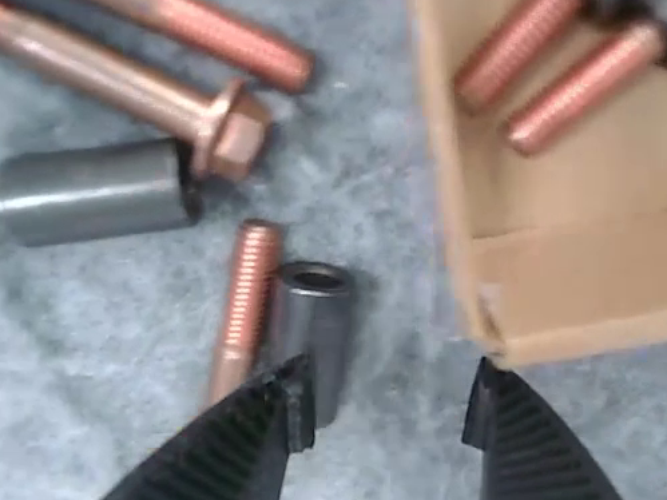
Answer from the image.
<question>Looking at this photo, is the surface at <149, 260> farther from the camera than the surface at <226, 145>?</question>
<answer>yes</answer>
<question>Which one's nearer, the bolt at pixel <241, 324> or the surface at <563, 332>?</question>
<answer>the surface at <563, 332></answer>
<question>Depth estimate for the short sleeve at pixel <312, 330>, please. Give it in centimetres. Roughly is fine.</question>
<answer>13 centimeters</answer>
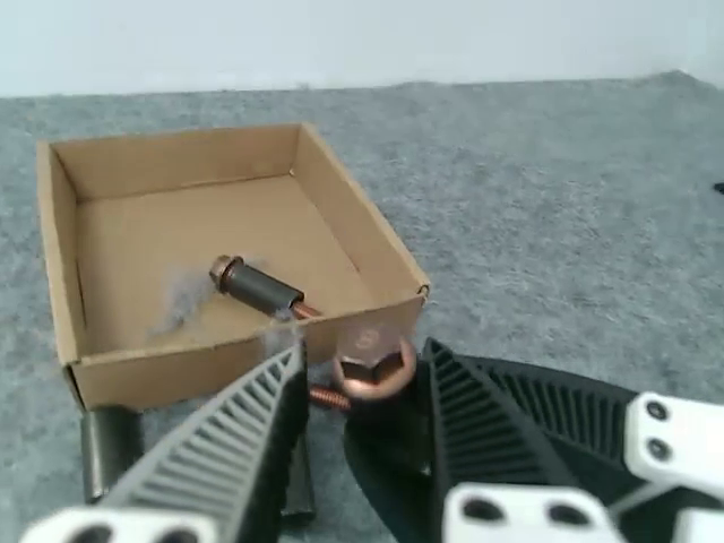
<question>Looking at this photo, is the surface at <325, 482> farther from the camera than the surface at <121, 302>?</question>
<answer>no</answer>
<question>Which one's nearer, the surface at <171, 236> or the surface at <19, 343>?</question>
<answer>the surface at <19, 343></answer>
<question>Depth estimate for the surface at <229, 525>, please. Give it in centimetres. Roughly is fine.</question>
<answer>7 centimeters</answer>
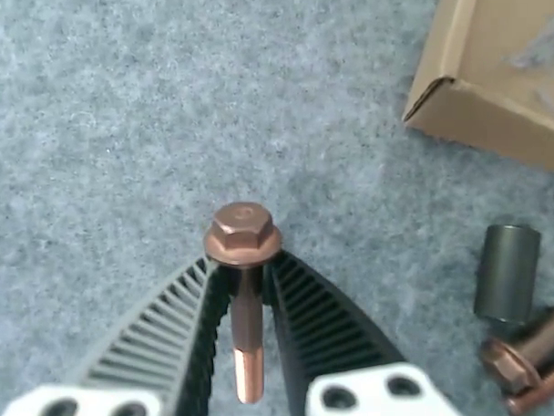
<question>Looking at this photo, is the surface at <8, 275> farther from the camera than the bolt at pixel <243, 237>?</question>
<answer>yes</answer>
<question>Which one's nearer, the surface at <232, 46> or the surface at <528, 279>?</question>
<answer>the surface at <528, 279></answer>
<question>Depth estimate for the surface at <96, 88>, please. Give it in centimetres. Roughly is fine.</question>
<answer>19 centimeters</answer>
